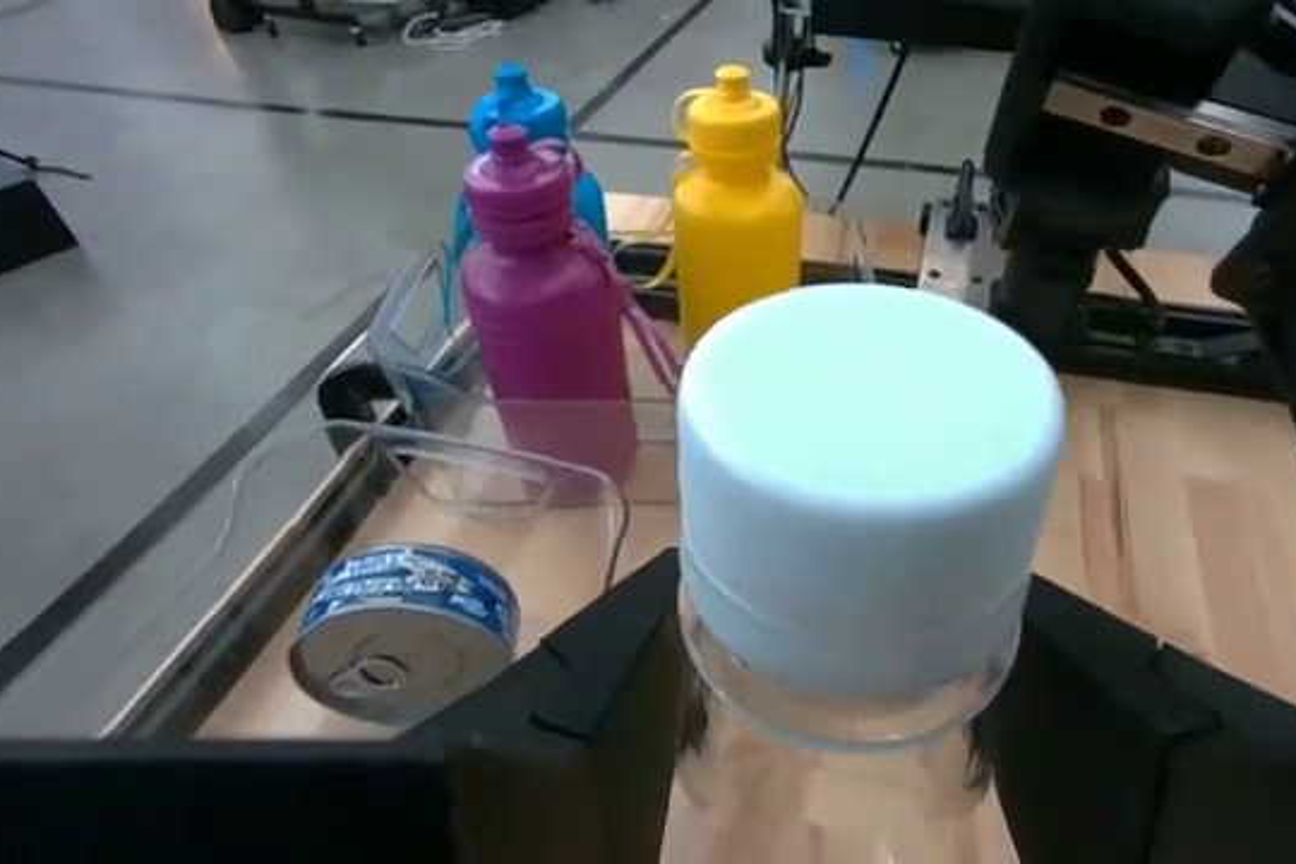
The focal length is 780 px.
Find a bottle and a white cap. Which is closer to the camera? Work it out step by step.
Bottle: at (738, 202), depth ~ 40.3 cm
White cap: at (872, 409), depth ~ 6.6 cm
Compare the depths: 6.6 < 40.3
Closer: white cap
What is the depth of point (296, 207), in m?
2.535
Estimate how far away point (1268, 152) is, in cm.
15.4
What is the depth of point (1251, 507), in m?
0.433
